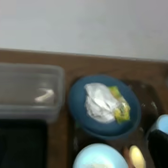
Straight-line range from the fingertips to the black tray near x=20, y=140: 330 millimeters.
